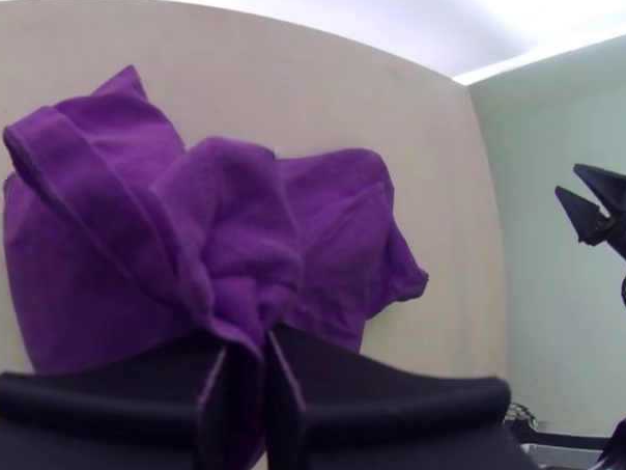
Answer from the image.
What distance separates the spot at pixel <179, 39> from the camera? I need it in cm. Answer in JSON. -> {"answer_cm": 28.1}
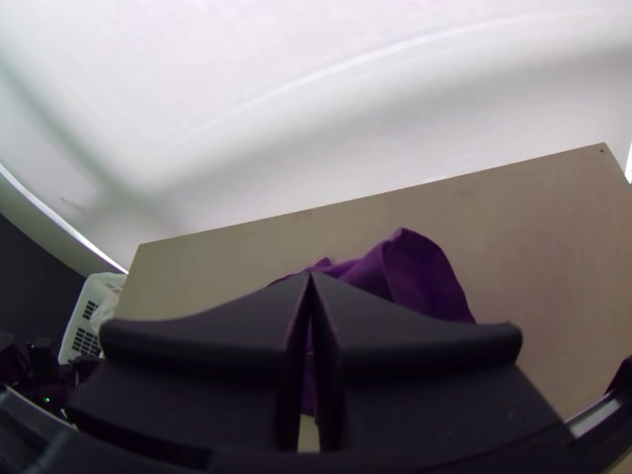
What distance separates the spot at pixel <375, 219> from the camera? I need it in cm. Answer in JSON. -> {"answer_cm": 50.5}
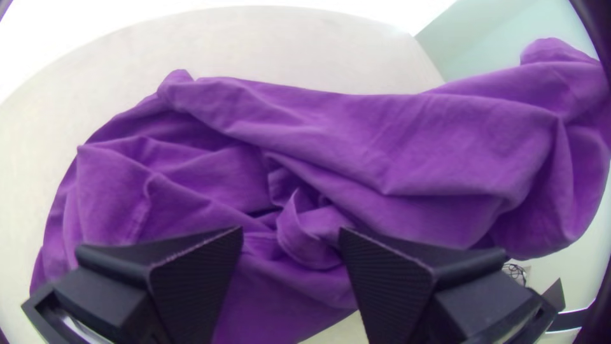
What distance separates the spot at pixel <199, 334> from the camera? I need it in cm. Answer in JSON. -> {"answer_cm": 6.1}
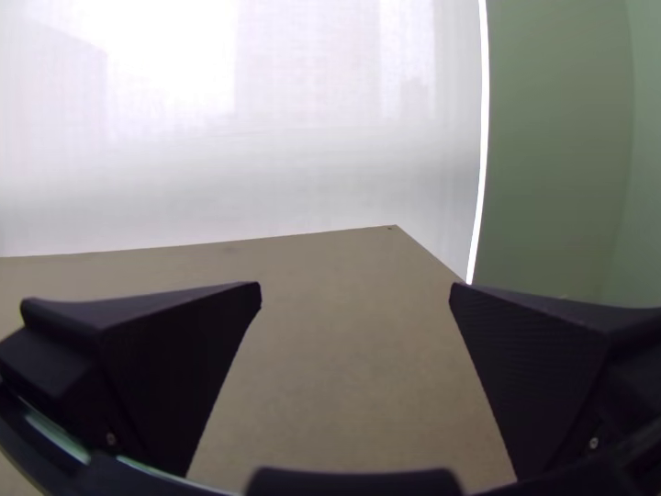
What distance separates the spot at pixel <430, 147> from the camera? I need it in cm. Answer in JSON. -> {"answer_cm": 64.9}
